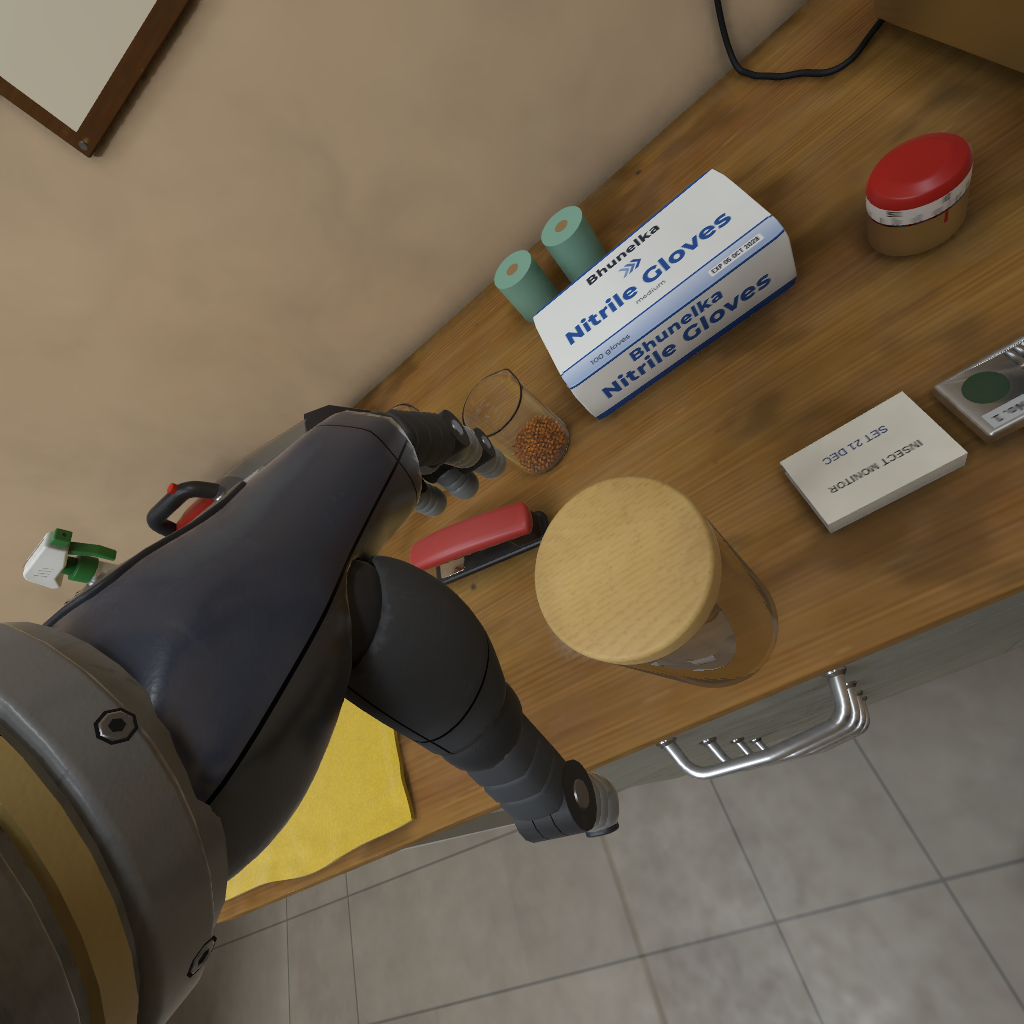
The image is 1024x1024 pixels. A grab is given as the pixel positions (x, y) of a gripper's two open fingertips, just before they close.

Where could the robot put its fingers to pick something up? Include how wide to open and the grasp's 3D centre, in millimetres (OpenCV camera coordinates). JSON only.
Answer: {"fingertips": [[831, 426], [907, 511]], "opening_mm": 83, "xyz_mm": [258, -33, 372]}

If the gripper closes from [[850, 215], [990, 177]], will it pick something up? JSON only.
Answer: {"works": true}

